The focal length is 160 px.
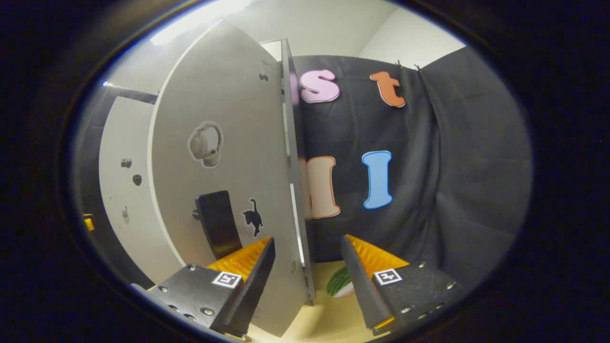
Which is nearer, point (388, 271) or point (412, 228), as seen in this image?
point (388, 271)

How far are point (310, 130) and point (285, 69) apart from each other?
39.3 cm

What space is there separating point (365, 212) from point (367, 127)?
46.7 centimetres

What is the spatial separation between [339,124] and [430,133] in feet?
1.82

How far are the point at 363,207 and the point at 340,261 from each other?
1.204ft

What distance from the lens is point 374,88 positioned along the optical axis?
0.65m

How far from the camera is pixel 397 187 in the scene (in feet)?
2.19

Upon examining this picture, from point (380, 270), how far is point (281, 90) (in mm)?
368

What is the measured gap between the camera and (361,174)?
0.67 m

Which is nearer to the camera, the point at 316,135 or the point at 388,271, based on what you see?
the point at 388,271

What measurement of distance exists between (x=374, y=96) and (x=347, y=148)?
0.38 metres

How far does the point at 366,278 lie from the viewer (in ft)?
0.21

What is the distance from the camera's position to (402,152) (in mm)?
658

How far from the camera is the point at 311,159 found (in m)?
0.67

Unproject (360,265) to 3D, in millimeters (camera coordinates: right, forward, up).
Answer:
(38, 82, -70)

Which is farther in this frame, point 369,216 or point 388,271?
point 369,216

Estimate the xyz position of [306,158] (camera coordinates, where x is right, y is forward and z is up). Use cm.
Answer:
(0.5, 67.2, 8.3)

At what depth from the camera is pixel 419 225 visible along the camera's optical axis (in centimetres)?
66.2

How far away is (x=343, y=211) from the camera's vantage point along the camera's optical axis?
0.69 metres

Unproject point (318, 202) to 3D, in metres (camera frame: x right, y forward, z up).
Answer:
(0.060, 0.684, -0.139)

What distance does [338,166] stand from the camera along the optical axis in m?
0.67
